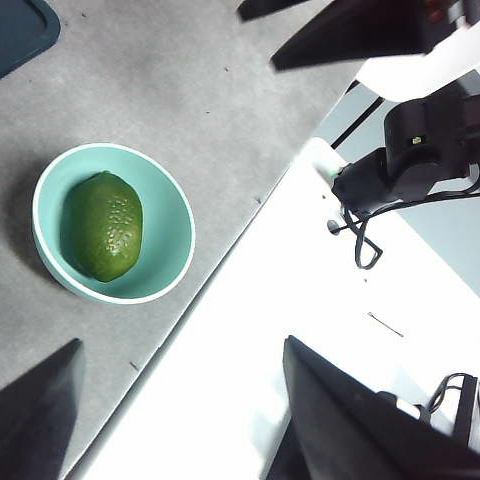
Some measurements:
Prompt: Could you work out how far sideways the hand has to go to line up with the bowl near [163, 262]?
Response: From here, 0.7 inches to the left.

Prompt: how much further forward from the jaw tips to the bowl
Response: Close to 8.4 inches.

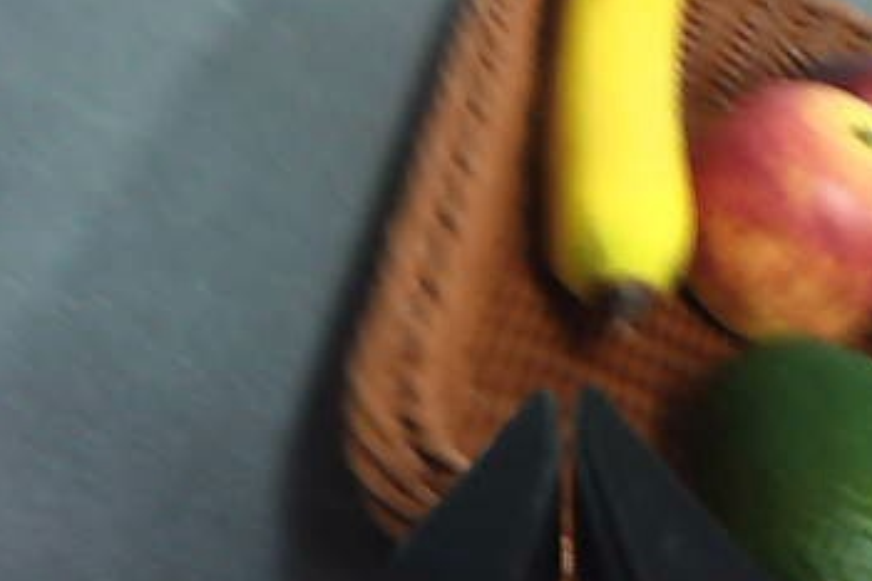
Prompt: Could you work out how far sideways the hand has to go to line up with the yellow banana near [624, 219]?
Response: From here, 0.5 inches to the right.

Prompt: how much further forward from the jaw tips to the yellow banana
Response: Close to 5.9 inches.

